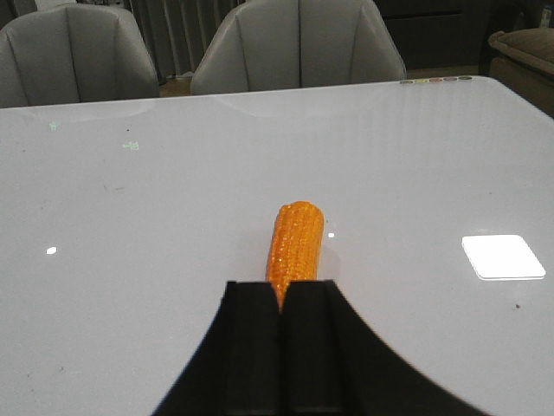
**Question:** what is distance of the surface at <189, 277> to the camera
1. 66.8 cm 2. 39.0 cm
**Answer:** 2. 39.0 cm

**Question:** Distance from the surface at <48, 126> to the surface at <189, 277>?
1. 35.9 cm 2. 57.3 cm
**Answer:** 2. 57.3 cm

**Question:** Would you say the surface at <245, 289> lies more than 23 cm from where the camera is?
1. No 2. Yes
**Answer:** 1. No

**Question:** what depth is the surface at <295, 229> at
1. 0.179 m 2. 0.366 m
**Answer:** 2. 0.366 m

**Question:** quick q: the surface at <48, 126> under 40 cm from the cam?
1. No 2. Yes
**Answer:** 1. No

